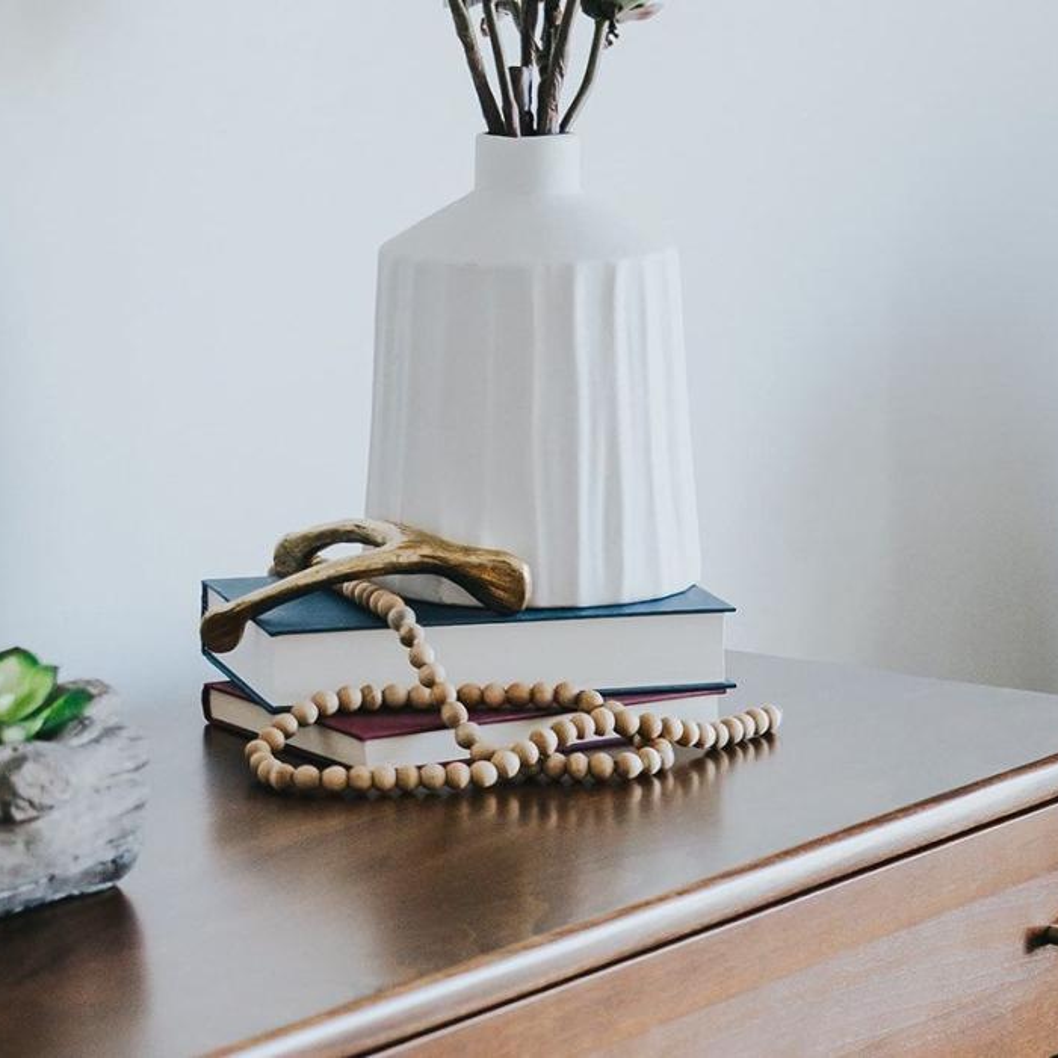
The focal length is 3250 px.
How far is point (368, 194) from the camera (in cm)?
167.2
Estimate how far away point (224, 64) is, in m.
1.59
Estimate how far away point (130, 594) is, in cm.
157.9
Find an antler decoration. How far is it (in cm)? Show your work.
Location: (372, 561)
Opposite edges: (195, 626), (525, 561)
Apparent size = √((525 - 195)² + (626 - 561)²) = 336 px
Actual size ≈ 14.9 cm
Depth = focal length · actual size / apparent size = 3250 · 14.9 / 336 = 144.1 cm
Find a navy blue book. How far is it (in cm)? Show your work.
Location: (476, 643)
Opposite edges: (209, 653), (721, 643)
Apparent size = √((721 - 209)² + (653 - 643)²) = 512 px
Actual size ≈ 22.8 cm
Depth = focal length · actual size / apparent size = 3250 · 22.8 / 512 = 144.7 cm
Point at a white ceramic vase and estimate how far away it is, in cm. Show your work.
Location: (535, 387)
Opposite edges: (487, 136), (579, 605)
Apparent size = √((579 - 487)² + (605 - 136)²) = 478 px
Actual size ≈ 21.6 cm
Depth = focal length · actual size / apparent size = 3250 · 21.6 / 478 = 146.9 cm
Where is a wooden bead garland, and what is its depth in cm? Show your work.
Location: (467, 732)
Opposite edges: (245, 744), (777, 727)
Apparent size = √((777 - 245)² + (744 - 727)²) = 532 px
Actual size ≈ 23.0 cm
Depth = focal length · actual size / apparent size = 3250 · 23.0 / 532 = 140.5 cm
